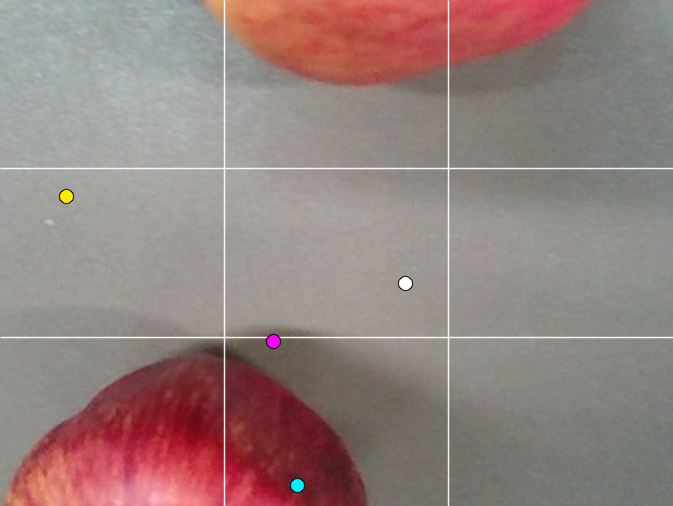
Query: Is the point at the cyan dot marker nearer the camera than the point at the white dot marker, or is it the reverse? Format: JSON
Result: {"result": "point at the cyan dot marker"}
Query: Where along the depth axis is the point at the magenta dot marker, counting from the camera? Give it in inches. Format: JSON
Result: {"result_in": 7}
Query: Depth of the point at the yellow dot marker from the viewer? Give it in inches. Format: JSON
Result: {"result_in": 7}
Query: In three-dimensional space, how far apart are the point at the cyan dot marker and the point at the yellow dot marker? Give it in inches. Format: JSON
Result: {"result_in": 4}
